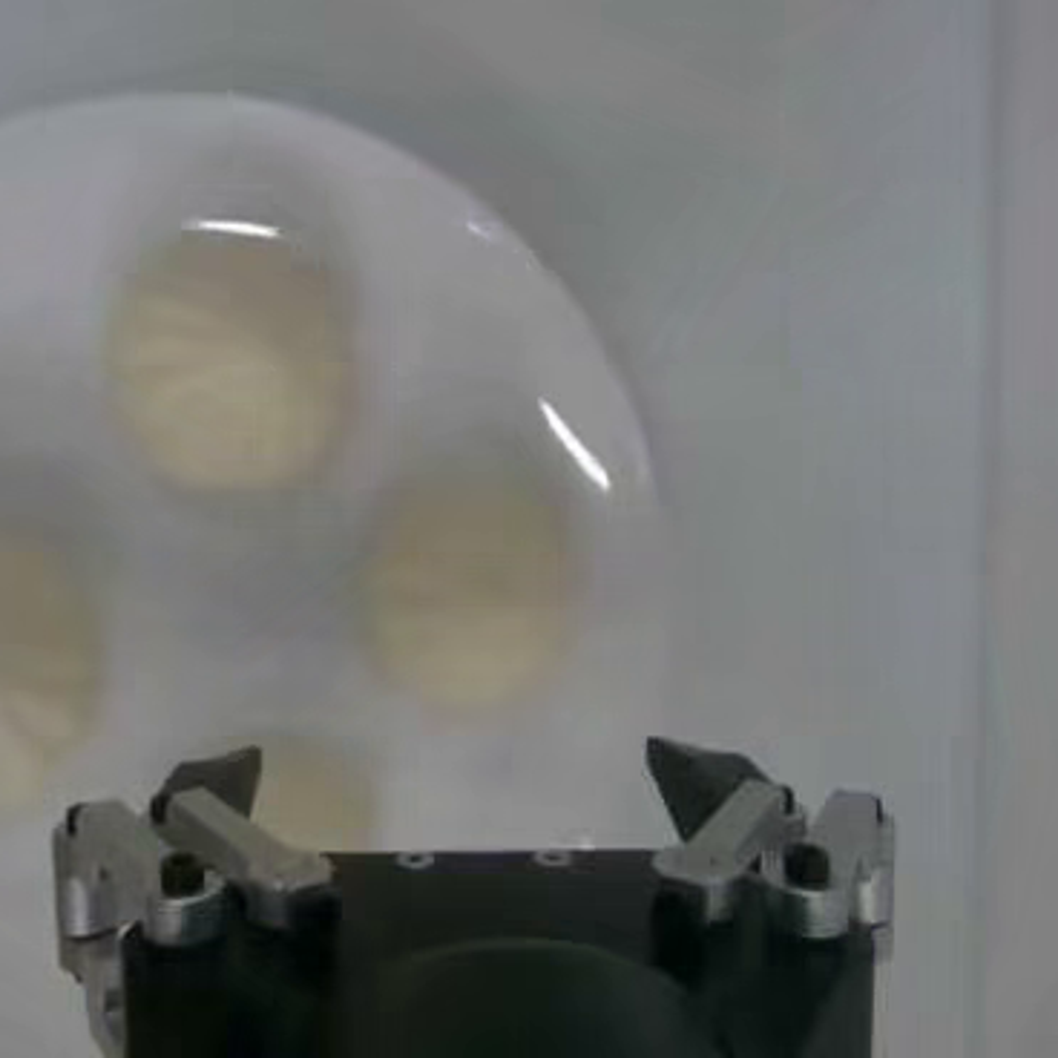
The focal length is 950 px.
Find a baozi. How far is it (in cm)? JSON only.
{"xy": [228, 352], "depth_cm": 30.6}
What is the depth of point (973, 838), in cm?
44.1
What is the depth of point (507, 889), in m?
0.154
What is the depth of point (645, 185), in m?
0.375
